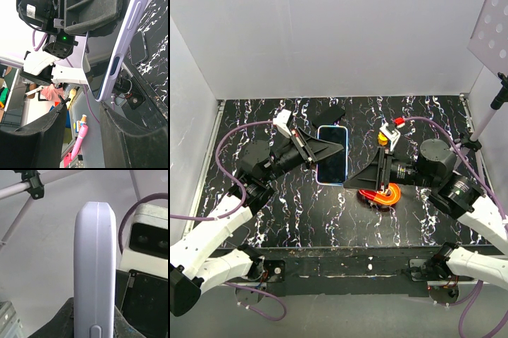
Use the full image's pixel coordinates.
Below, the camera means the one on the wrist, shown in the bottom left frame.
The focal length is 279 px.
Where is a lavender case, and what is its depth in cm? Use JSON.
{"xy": [94, 277], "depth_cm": 7.7}
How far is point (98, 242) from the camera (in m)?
0.08
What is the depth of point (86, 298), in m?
0.08
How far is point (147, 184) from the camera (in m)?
0.56
